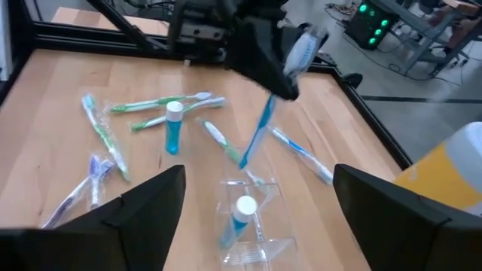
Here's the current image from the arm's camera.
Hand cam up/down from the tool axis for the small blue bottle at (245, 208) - Down.
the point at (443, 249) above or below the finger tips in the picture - Below.
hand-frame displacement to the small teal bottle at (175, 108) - Left by 10.1 cm, down by 3.0 cm, forward by 23.4 cm.
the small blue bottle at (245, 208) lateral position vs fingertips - Left by 0.5 cm.
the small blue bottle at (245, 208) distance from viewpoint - 25.9 cm.
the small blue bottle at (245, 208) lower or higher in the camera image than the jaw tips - Lower.
